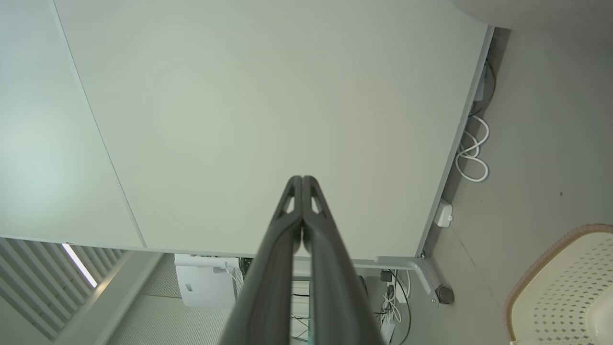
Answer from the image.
- closer one? point (323, 173) / point (565, 174)
Tell me briefly.
- It's point (565, 174).
- From this vantage point, how far off is point (306, 102)? Tell me briefly.
- Around 683 mm.
- Report the depth value at point (501, 58). Tell me briefly.
- Point (501, 58) sits about 626 mm away.
- How much distance separates the camera from point (202, 106)? Tell me briefly.
- About 692 mm from the camera.
